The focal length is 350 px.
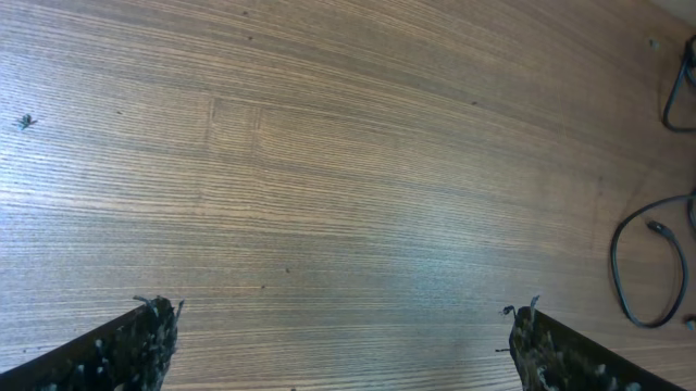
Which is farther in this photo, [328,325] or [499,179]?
[499,179]

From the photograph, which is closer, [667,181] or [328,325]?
[328,325]

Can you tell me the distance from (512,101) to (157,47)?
36.5cm

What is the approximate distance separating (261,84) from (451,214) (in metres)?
0.225

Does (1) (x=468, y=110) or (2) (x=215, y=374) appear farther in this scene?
(1) (x=468, y=110)

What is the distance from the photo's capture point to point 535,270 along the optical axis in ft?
1.358

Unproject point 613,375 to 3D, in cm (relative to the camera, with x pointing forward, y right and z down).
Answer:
(6.2, 4.7, 3.2)

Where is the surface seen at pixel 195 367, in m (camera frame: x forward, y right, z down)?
(0.268, -0.118, 0.131)

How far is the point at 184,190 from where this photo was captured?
269mm

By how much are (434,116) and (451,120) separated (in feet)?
0.073

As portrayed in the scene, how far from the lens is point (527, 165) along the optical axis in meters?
0.414

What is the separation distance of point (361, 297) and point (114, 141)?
235 mm

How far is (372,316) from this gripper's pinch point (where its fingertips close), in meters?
0.247

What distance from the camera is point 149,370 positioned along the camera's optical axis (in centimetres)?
8.3

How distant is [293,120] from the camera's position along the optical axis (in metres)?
0.305

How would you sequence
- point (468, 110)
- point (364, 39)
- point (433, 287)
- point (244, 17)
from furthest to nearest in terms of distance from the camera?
point (468, 110) > point (433, 287) > point (364, 39) > point (244, 17)

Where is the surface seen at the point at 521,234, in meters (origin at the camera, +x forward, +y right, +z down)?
(0.406, 0.200, 0.044)

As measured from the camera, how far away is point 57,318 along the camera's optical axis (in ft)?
0.774

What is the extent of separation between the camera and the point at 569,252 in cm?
43.8

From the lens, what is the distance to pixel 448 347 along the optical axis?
0.361 m

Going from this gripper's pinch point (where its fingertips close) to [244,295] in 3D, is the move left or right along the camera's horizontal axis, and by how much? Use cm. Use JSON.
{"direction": "left", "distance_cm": 8.4}

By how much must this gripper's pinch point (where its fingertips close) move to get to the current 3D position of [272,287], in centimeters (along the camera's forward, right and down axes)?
(19.8, -6.3, 4.2)

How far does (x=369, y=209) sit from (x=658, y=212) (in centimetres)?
48.0

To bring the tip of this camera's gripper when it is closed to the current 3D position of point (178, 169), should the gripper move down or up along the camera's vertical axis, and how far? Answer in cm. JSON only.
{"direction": "up", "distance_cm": 5.4}

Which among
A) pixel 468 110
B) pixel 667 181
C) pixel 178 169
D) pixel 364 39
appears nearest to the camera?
pixel 178 169

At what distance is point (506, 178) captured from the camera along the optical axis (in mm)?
400

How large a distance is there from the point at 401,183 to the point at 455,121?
9.5 cm
